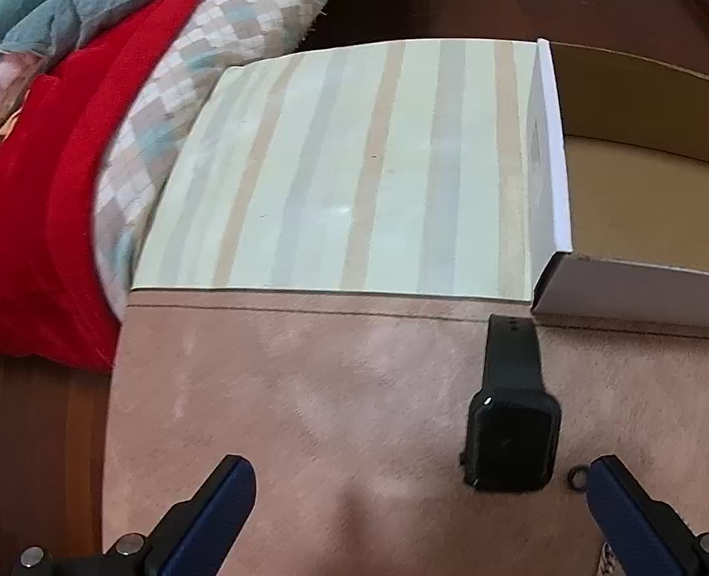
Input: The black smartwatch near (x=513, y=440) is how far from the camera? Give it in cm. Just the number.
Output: 12.4
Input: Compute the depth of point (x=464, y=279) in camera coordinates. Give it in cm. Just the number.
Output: 19.6
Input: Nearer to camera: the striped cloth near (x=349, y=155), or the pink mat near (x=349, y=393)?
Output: pink mat
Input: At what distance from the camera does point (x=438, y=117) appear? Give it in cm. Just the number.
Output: 23.6
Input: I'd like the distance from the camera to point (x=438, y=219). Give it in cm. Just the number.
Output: 21.1
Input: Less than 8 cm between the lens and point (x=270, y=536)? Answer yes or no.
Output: no
